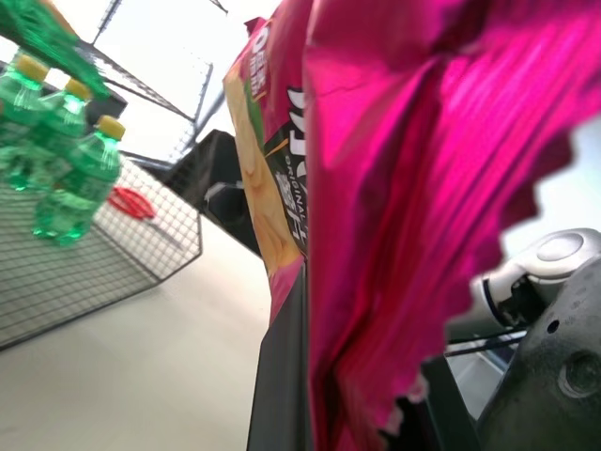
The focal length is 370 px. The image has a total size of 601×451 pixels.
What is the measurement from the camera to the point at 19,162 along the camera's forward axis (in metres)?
0.44

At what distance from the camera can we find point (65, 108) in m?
0.44

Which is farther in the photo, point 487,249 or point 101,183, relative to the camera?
point 101,183

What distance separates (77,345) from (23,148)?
0.25 meters

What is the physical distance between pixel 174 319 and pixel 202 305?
0.07m

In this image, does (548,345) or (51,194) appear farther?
(51,194)

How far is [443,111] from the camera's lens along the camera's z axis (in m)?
0.06

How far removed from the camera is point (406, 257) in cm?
5.9

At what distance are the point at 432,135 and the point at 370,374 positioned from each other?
41mm

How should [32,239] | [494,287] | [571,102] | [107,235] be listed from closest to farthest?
[571,102] → [494,287] → [32,239] → [107,235]

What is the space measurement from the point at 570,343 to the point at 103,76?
1.124ft

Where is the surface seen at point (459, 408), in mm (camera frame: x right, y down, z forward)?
(29, 32, 66)

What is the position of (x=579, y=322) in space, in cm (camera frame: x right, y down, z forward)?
(18.4, 6.1, 23.7)

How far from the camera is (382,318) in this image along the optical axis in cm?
6.1

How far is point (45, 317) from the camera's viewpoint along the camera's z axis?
0.33 metres

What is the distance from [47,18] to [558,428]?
14.81 inches

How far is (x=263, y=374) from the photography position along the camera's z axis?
7.2 centimetres

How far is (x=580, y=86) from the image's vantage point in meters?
0.05

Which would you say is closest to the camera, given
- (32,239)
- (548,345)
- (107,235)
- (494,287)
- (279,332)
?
(279,332)

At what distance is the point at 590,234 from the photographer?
31.5 cm

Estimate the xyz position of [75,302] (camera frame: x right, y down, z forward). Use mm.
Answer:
(-223, 73, 368)

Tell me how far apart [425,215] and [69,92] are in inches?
20.04

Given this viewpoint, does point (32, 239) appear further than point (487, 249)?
Yes
